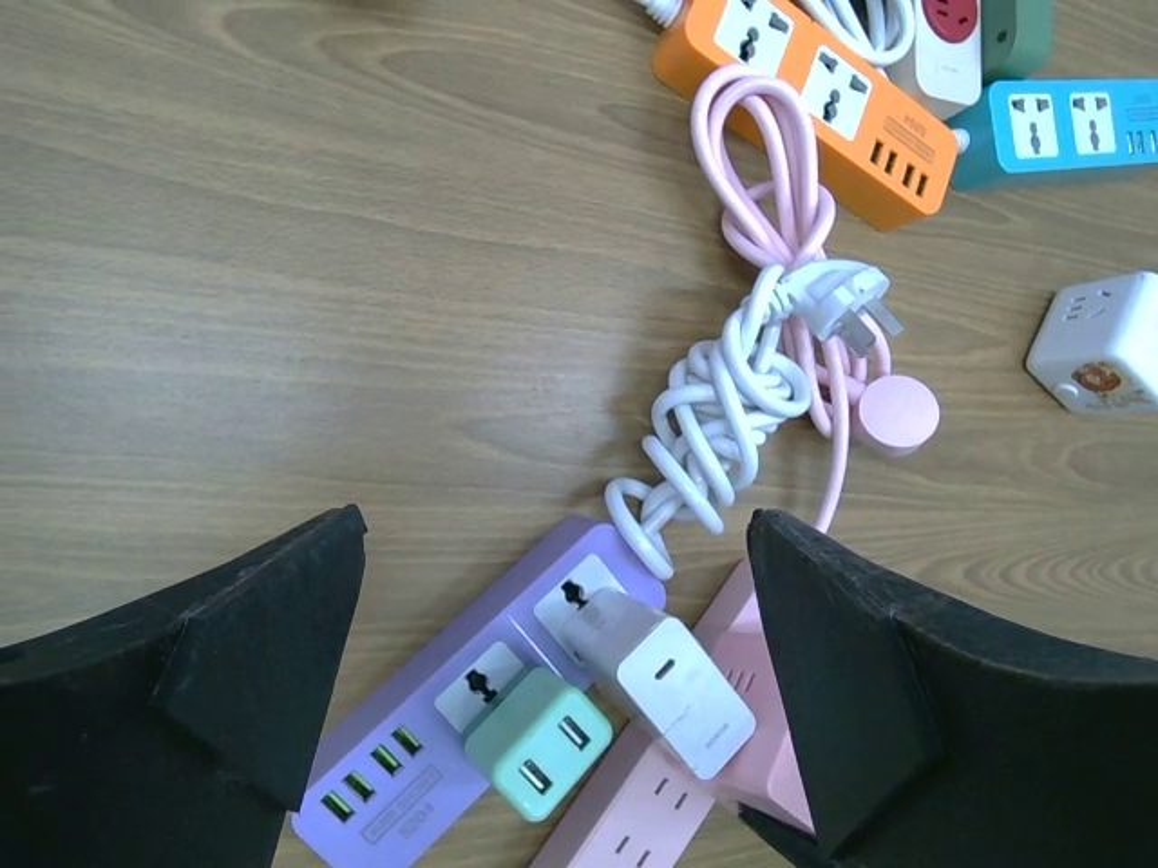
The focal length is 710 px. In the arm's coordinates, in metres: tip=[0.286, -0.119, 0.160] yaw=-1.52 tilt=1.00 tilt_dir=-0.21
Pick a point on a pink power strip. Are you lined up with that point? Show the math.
Pink power strip: pixel (641, 809)
Going straight down, the gripper lands at: (434, 503)
Gap right in the image ≈ 0.082 m
Gap up in the image ≈ -0.126 m
Image right, in the arm's axes = (cos(yaw), sin(yaw)) = (cos(-1.52), sin(-1.52)) = (0.051, -0.999)
Image up, in the arm's axes = (-sin(yaw), cos(yaw)) = (0.999, 0.051)
Move = gap right × image right + gap up × image up = 0.082 × (0.051, -0.999) + (-0.126) × (0.999, 0.051) = (-0.122, -0.088) m
Goal = tip + move = (0.286, -0.119) + (-0.122, -0.088) = (0.164, -0.207) m
Length of the move = √((-0.122)² + (-0.088)²) = 0.150 m
Lined up (within 0.02 m)? 0.150 ≥ 0.02, so no
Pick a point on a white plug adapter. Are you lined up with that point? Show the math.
White plug adapter: pixel (1095, 348)
Going straight down, the gripper lands at: (434, 503)
Gap right in the image ≈ 0.343 m
Gap up in the image ≈ 0.080 m
Image right, in the arm's axes = (cos(yaw), sin(yaw)) = (cos(-1.52), sin(-1.52)) = (0.051, -0.999)
Image up, in the arm's axes = (-sin(yaw), cos(yaw)) = (0.999, 0.051)
Move = gap right × image right + gap up × image up = 0.343 × (0.051, -0.999) + 0.080 × (0.999, 0.051) = (0.097, -0.339) m
Goal = tip + move = (0.286, -0.119) + (0.097, -0.339) = (0.383, -0.458) m
Length of the move = √(0.097² + (-0.339)²) = 0.353 m
Lined up (within 0.02 m)? 0.353 ≥ 0.02, so no
